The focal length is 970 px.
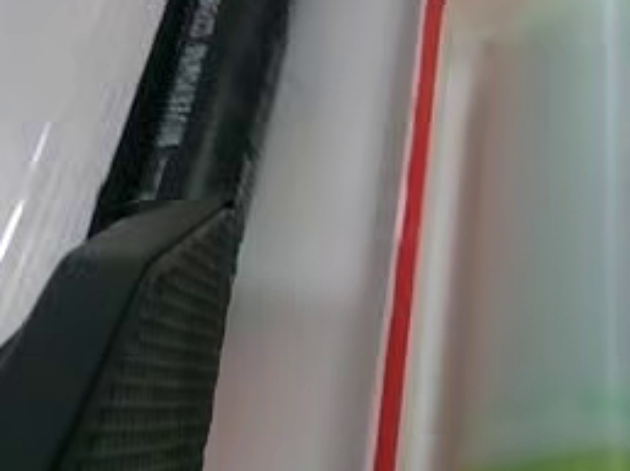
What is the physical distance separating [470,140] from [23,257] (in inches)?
2.66

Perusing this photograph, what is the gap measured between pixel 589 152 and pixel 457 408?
3.9 cm

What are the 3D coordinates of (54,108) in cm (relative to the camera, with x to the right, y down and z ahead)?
(-4.1, -2.1, 16.0)

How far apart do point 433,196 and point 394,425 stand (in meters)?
0.04

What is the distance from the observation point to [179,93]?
155 millimetres

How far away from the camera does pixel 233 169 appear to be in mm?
148

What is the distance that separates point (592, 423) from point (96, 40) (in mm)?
107

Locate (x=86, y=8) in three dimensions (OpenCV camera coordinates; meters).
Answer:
(-0.039, -0.039, 0.170)

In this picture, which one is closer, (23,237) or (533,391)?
(533,391)

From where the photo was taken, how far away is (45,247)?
0.15 metres

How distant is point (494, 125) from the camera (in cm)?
14.2

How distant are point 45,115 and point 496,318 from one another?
81 mm

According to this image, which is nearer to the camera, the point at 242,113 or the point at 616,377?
the point at 616,377

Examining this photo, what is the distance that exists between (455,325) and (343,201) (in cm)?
3.1

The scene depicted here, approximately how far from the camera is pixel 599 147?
0.421ft

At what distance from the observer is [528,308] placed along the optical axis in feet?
0.40

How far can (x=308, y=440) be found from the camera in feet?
0.43

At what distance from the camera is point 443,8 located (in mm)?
162

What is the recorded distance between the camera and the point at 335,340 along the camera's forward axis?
0.14m

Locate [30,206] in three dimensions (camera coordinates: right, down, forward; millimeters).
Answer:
(-42, -5, 152)
